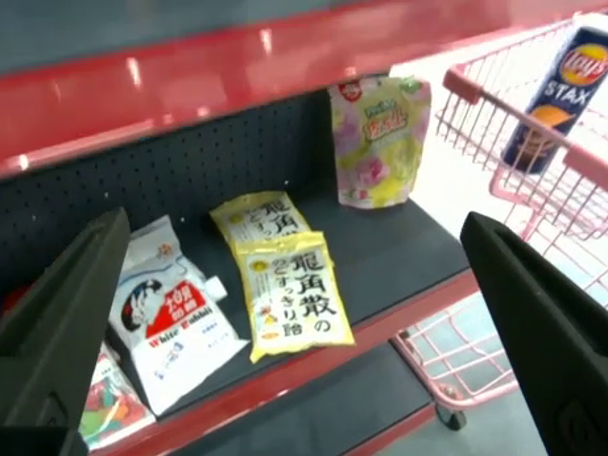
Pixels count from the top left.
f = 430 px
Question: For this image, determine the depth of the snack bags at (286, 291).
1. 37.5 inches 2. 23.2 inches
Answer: 2. 23.2 inches

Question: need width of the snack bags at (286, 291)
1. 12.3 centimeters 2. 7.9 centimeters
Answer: 1. 12.3 centimeters

